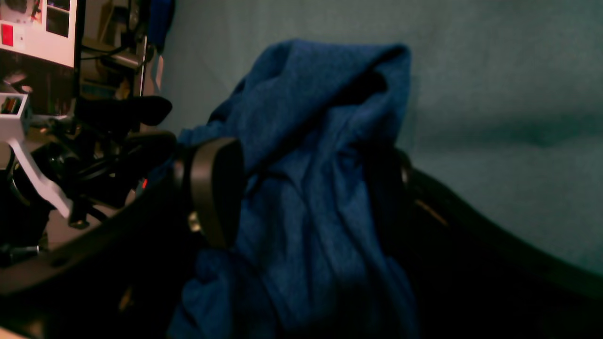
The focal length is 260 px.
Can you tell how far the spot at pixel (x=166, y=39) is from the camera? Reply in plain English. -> Estimated at 55 cm.
